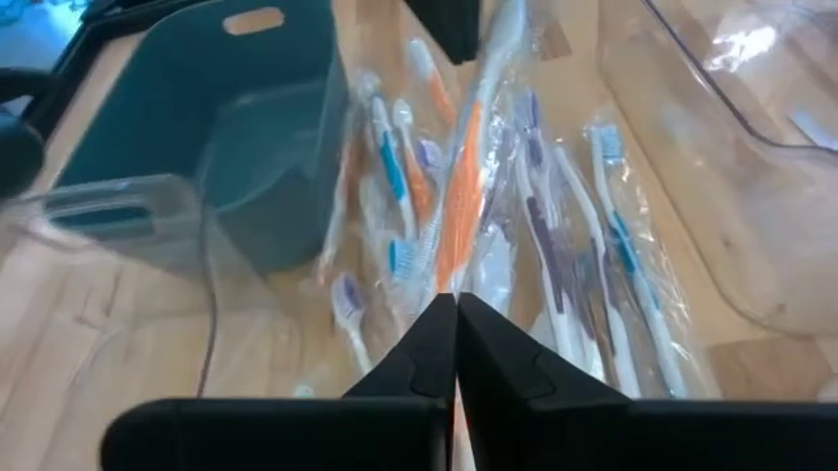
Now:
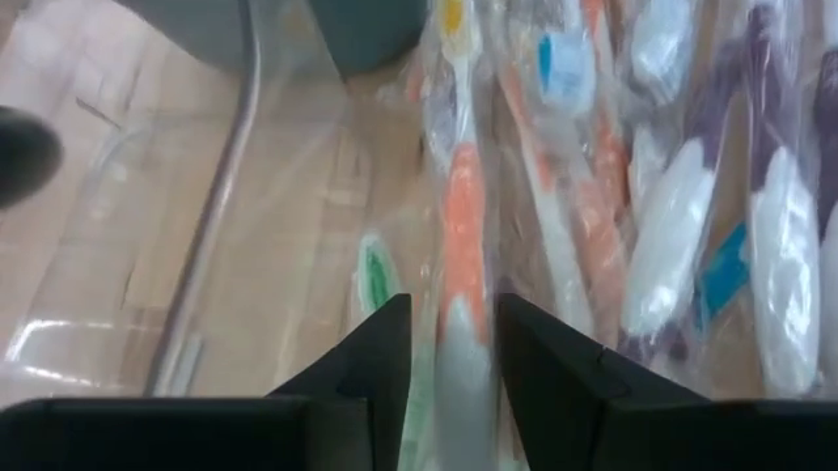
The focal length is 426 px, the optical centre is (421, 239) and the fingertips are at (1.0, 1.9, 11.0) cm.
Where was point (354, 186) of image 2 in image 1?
[289, 350]
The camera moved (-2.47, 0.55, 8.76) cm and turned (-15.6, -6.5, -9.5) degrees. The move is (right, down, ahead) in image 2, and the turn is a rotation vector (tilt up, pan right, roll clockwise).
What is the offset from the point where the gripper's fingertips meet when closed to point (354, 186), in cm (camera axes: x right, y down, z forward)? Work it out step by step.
Match in image 1: (289, 350)
Lens distortion: small
Corrected for the turn = (289, 350) rotated by (15.6, 6.5, 9.5) degrees = (337, 213)
Parallax in y = 213 - 186 = 27 px
Pixels from centre = 213 - 239 = -26 px
Depth = (focal length * move down - pixels from centre * move ahead) / parallax = (426 * 0.55 - (-26) * 8.76) / 27 = (234.3 - (-227.76)) / 27 = 462.06 / 27 = 17.1 cm
Right of the camera = (x - centre x) * depth / focal length = (354 - 421) * 17.1 / 426 = -2.7 cm
Down from the camera = (y - centre y) * depth / focal length = (186 - 239) * 17.1 / 426 = -2.1 cm
Offset = (right, down, depth) - fingertips = (-2.7, -2.1, 17.1) - (1.0, 1.9, 11.0) = (-3.7, -4.0, 6.1) cm
Is that point where the fingertips would close? no
